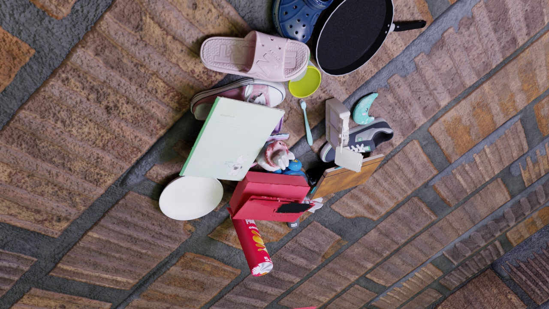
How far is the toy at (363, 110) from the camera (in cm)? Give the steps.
Opposite edges: (368, 94), (363, 124)
Physical span ≈ 9.1 cm
Apparent span = √((368 − 363)² + (124 − 94)²) = 30 px
Focal length ≈ 390 px
Depth = focal length × physical span ÷ apparent span = 390 × 9.1 ÷ 30 = 118.3 cm
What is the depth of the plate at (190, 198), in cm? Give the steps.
Opposite edges: (159, 197), (222, 197)
Physical span ≈ 18.0 cm
Apparent span = 222 − 159 = 63 px
Depth = focal length × physical span ÷ apparent span = 390 × 18.0 ÷ 63 = 111.4 cm
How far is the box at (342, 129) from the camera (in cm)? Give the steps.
Opposite edges: (333, 97), (355, 172)
Physical span ≈ 21.1 cm
Apparent span = √((355 − 333)² + (172 − 97)²) = 78 px
Depth = focal length × physical span ÷ apparent span = 390 × 21.1 ÷ 78 = 105.5 cm
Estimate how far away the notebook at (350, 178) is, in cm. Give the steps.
Opposite edges: (309, 197), (383, 155)
Physical span ≈ 27.8 cm
Apparent span = √((383 − 309)² + (197 − 155)²) = 85 px
Depth = focal length × physical span ÷ apparent span = 390 × 27.8 ÷ 85 = 127.6 cm
